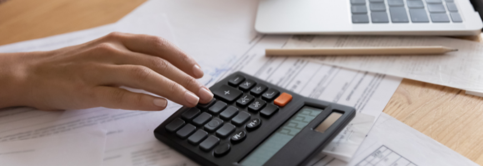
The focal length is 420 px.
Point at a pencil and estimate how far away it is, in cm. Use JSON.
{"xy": [361, 51], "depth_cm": 39.3}
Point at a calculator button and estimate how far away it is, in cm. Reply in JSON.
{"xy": [227, 93], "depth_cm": 34.3}
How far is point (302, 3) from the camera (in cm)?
46.6
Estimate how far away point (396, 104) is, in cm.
33.8
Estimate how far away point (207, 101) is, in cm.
33.7
